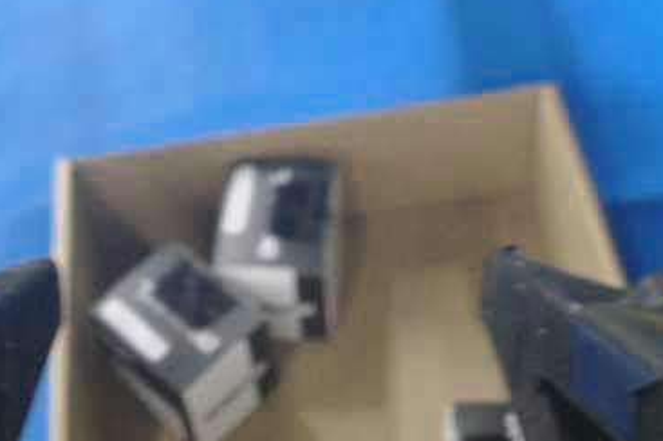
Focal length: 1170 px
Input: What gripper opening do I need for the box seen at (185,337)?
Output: roughly 8.0cm
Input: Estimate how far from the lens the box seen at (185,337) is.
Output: roughly 46.3cm
